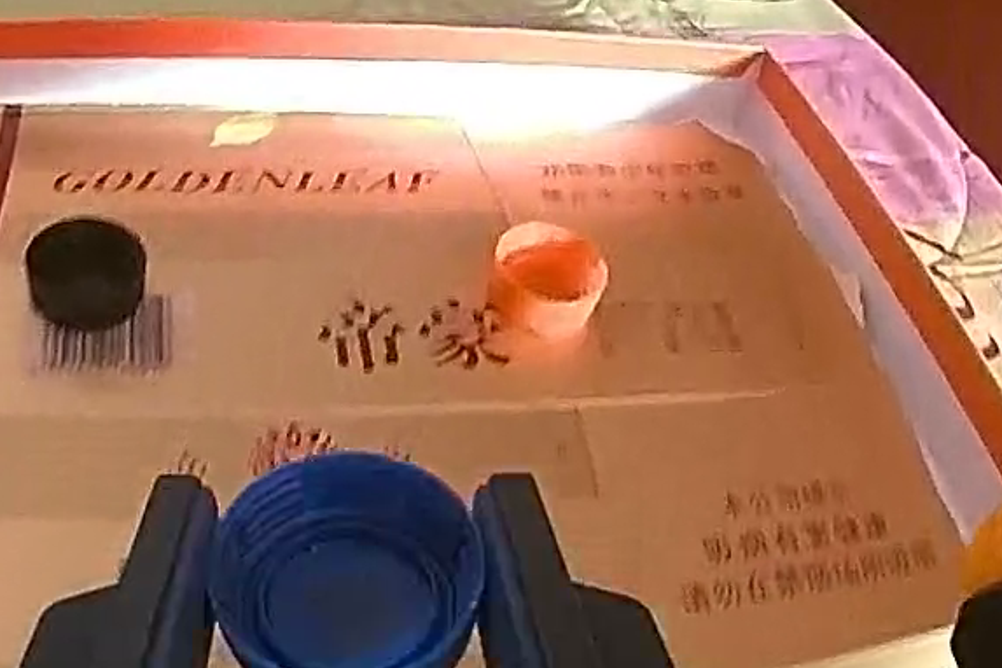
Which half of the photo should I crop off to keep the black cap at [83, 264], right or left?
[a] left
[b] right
[b]
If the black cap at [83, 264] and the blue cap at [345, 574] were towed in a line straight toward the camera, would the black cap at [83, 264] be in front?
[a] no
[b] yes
[a]
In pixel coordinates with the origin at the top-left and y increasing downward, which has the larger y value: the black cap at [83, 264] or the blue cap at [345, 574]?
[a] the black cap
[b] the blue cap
[b]
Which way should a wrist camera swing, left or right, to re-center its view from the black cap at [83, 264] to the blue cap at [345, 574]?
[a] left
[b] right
[b]
